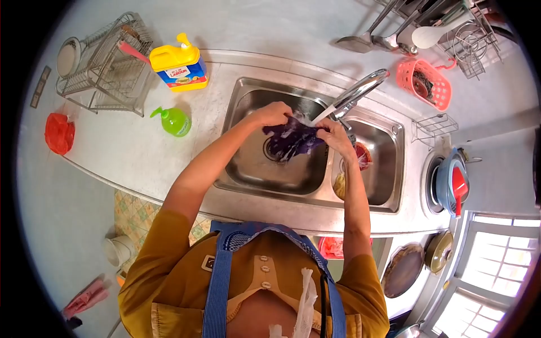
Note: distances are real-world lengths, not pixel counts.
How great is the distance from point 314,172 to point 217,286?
24.08 inches

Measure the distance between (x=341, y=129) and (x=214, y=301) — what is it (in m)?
0.42

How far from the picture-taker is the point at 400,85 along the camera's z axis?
38.5cm

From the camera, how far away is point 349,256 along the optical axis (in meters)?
0.32

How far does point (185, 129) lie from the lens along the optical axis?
48.2 centimetres

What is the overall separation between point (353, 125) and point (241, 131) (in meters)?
0.65

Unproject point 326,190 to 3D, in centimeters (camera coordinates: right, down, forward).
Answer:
(16.0, 8.6, 62.4)

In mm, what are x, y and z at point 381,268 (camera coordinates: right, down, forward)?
(474, 486, 628)

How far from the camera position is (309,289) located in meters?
0.18

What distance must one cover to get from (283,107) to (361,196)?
280mm

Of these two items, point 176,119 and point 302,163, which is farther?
point 302,163

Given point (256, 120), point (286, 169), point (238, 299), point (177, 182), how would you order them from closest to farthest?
point (238, 299) < point (177, 182) < point (256, 120) < point (286, 169)

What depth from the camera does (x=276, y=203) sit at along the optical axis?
54.5 centimetres

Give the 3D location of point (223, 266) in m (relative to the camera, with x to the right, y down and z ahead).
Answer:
(-0.078, 0.129, 0.190)

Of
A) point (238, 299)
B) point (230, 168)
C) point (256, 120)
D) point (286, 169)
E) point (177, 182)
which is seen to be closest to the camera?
point (238, 299)

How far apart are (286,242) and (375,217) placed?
0.46 metres

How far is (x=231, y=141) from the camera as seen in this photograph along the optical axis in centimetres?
32.9

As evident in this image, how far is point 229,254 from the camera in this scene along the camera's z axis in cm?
21.3

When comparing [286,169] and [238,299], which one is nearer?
[238,299]

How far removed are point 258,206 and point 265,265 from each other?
0.32m

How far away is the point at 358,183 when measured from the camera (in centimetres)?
37.9

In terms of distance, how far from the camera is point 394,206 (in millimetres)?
631
